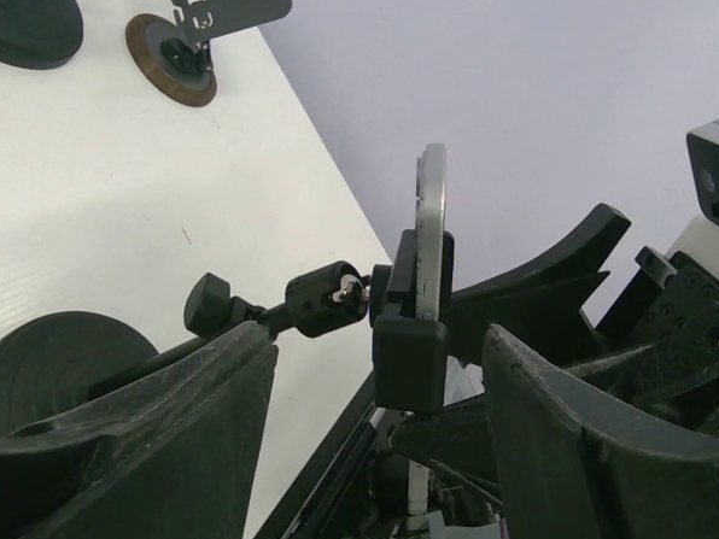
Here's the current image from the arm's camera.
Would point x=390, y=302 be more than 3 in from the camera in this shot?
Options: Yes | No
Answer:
Yes
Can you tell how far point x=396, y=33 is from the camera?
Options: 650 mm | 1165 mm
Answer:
650 mm
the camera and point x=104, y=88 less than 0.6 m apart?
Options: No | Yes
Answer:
Yes
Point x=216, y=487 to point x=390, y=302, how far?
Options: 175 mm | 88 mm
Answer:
88 mm
